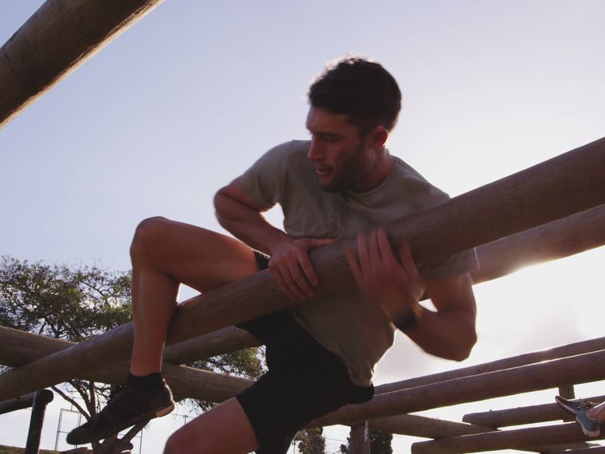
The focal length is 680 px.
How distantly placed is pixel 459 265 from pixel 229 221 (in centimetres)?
86

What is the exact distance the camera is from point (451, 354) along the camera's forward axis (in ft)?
7.36

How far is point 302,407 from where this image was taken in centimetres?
249

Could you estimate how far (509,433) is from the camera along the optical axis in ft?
20.7

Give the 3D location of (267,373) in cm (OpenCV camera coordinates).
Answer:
(-13, 55, 255)

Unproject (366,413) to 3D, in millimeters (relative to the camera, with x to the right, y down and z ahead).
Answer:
(508, 1478, 5374)

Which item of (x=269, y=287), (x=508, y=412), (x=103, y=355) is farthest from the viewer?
(x=508, y=412)

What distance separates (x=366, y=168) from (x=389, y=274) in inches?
22.3

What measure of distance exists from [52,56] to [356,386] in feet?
5.49

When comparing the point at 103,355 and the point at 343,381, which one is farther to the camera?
the point at 103,355

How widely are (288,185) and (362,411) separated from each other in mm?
3353

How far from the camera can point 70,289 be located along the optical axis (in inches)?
885

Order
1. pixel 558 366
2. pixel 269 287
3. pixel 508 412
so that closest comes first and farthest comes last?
pixel 269 287 < pixel 558 366 < pixel 508 412

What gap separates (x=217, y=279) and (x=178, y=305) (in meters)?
0.25

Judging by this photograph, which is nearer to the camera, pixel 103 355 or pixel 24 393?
pixel 103 355

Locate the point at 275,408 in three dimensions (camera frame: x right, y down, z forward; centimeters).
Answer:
(-10, 65, 244)

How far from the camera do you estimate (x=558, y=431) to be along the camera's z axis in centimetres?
581

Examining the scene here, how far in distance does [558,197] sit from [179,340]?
1.68 m

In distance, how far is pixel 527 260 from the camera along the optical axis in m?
3.53

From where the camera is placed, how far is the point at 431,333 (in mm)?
2119

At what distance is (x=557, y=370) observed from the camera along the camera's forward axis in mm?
4300

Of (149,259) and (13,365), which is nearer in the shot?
(149,259)

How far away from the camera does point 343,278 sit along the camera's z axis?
207 centimetres
